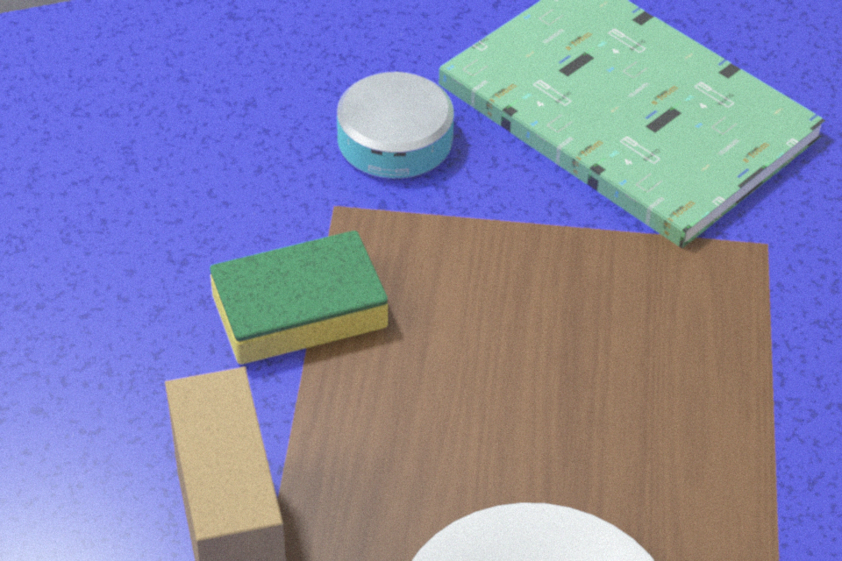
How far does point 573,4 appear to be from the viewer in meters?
1.420

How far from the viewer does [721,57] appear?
138.1 centimetres

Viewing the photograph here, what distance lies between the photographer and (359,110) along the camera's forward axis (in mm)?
1309

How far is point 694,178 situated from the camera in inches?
50.88

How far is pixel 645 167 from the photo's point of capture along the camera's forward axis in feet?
4.260

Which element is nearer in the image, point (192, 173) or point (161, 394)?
point (161, 394)

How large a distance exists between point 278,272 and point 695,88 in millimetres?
364

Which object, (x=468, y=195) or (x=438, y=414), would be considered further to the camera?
(x=468, y=195)

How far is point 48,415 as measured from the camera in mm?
1161

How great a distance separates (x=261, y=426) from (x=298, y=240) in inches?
6.50

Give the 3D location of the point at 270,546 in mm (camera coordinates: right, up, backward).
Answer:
(-84, -149, -1008)

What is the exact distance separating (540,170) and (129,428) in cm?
36.5

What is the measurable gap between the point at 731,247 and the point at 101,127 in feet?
1.546

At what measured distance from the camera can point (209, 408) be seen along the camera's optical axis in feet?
3.434

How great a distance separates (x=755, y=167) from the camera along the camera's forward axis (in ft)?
4.267

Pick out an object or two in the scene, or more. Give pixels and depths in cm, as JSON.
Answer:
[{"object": "book", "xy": [633, 110], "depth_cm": 133.9}, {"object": "box", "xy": [224, 469], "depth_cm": 101.8}]

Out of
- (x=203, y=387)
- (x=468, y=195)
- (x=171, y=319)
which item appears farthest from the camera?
(x=468, y=195)

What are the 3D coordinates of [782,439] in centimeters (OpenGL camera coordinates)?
(23.3, -10.2, -115.9)
